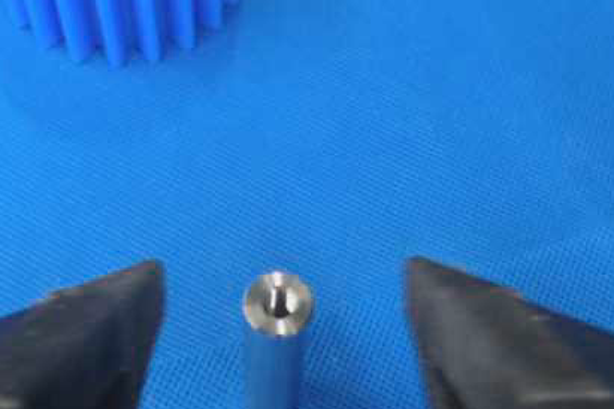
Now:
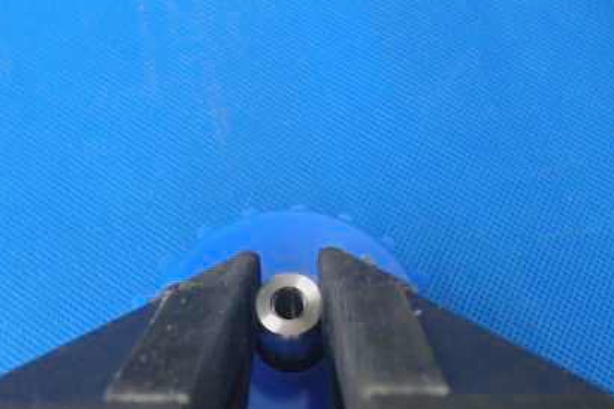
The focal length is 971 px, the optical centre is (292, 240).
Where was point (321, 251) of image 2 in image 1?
moved
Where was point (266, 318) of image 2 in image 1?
moved
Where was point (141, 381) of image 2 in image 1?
on the gripper
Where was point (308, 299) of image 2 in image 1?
moved
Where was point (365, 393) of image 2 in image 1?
on the gripper
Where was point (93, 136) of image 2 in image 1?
out of view
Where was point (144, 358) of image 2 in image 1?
on the gripper
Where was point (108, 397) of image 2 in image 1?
on the gripper
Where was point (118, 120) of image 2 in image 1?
out of view
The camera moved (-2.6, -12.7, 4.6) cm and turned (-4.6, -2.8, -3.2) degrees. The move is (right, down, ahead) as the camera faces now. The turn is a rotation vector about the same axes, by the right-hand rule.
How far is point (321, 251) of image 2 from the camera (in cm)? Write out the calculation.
In image 1: it moved, so can't triangulate
Estimated depth ≈ 15.5 cm
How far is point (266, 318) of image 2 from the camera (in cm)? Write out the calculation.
In image 1: it moved, so can't triangulate
Estimated depth ≈ 13.9 cm
